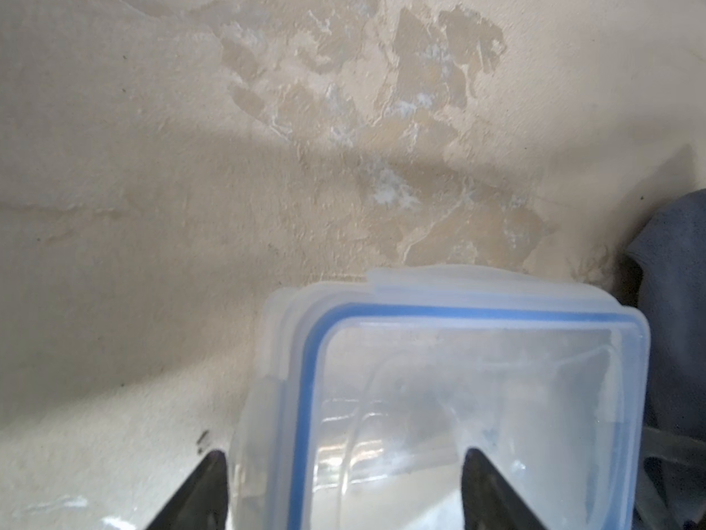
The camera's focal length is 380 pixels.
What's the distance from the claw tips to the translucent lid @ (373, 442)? Roughly 4.3cm.
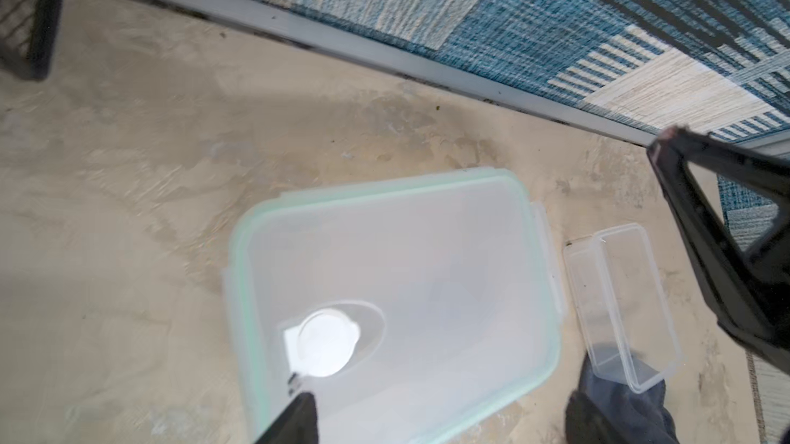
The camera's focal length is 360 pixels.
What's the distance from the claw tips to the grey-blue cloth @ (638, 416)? Roughly 33.5cm.
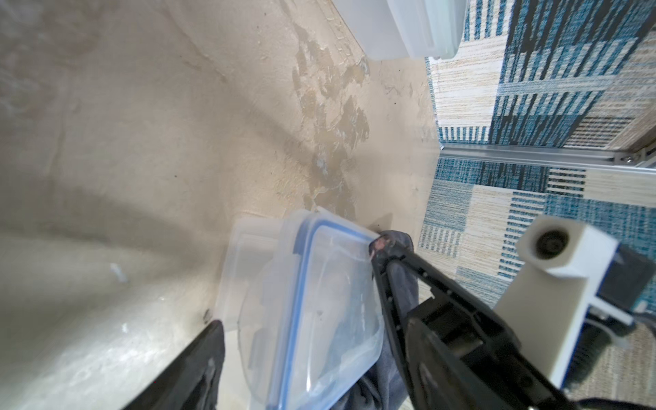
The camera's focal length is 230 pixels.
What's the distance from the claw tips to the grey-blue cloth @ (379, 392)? Roughly 22.5cm.
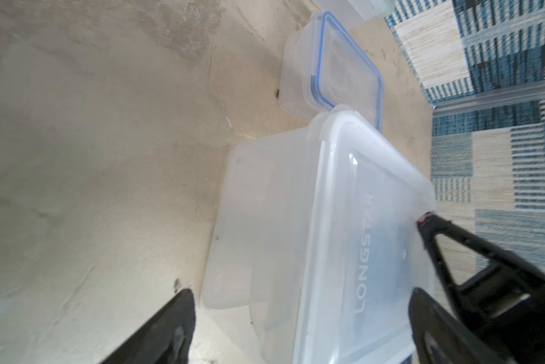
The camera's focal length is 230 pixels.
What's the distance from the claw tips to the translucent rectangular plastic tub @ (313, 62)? Roughly 16.9cm.
